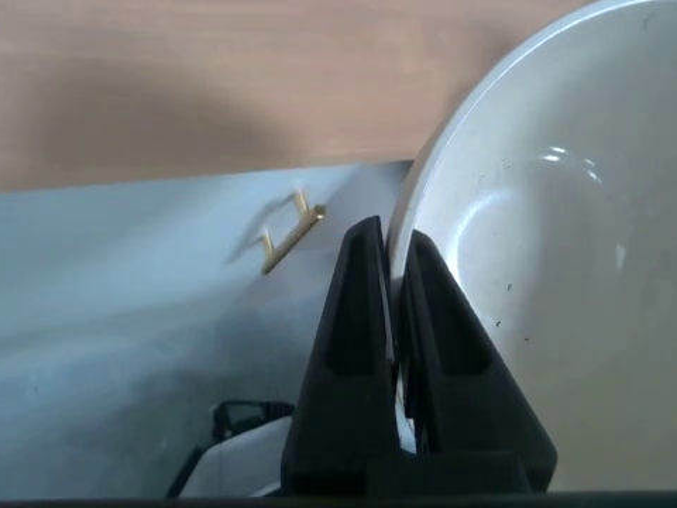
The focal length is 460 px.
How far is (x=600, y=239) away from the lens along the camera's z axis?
17.0 centimetres

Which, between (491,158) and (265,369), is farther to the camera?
(265,369)

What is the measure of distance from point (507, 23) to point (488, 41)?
0.146 feet

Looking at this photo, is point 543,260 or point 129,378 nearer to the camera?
point 543,260

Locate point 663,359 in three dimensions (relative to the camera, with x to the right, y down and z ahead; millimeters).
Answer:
(122, 39, 165)

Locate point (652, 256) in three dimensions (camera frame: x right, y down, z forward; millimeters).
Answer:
(119, 1, 167)

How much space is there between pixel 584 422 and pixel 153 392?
812 millimetres

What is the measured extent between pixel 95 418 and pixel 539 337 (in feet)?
2.68

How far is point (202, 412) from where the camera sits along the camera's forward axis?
2.818ft

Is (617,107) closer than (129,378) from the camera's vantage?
Yes

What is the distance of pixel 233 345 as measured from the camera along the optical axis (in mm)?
915

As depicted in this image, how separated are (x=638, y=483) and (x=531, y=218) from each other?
0.316 feet

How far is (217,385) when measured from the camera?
2.899 feet

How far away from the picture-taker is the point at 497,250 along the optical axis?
0.17m

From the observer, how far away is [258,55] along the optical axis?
221mm

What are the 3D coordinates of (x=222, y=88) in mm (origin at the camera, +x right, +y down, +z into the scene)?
(-52, -74, 205)

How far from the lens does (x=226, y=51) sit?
21.2 centimetres

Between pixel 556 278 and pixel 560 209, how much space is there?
26 millimetres

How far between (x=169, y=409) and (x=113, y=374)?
11.7 cm

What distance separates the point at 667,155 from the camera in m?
0.15

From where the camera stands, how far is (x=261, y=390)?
0.92 m
